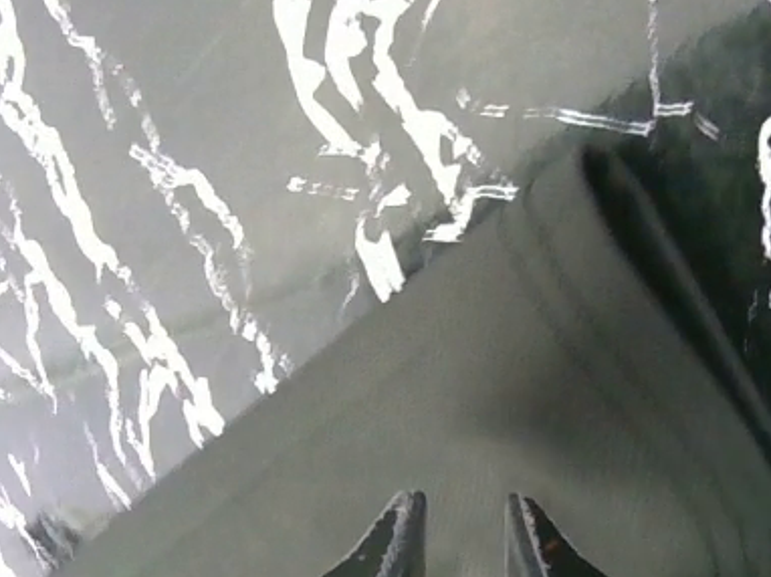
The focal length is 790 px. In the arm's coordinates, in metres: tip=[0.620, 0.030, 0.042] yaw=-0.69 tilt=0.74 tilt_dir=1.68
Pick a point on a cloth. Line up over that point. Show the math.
Cloth: at (529, 370)
Going straight down, the gripper lands at: (535, 457)
Error right in the image ≈ -0.001 m
Error up in the image ≈ 0.020 m
Image right, in the arm's axes = (cos(yaw), sin(yaw)) = (cos(-0.69), sin(-0.69)) = (0.771, -0.637)
Image up, in the arm's axes = (-sin(yaw), cos(yaw)) = (0.637, 0.771)
Move = error right · image right + error up · image up = -0.001 · (0.771, -0.637) + 0.020 · (0.637, 0.771) = (0.012, 0.016) m
New position = tip + move = (0.620, 0.030) + (0.012, 0.016) = (0.632, 0.046) m
Distance to move = √(0.012² + 0.016²) = 0.02000 m
Lined up to begin with (within 0.02 m)? 0.02000 ≥ 0.02, so no
